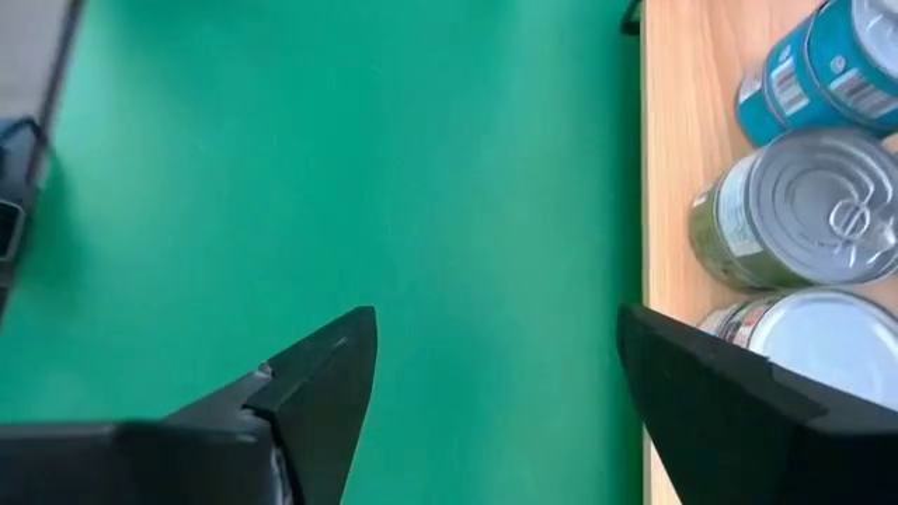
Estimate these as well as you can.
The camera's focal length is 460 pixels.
For the longest reach from an image edge to the can at pixel (x=793, y=216), should the arm enter from the right or left edge? Format: JSON -> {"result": "left"}
Which way should the can at pixel (x=793, y=216) slide to reach the nearer side edge of the photo, left or right? Format: JSON -> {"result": "right"}
In a list sorted by decreasing x-coordinate, would an object exactly at the image centre come after or before the blue-labelled tin at pixel (x=852, y=37)? Format: JSON -> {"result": "after"}
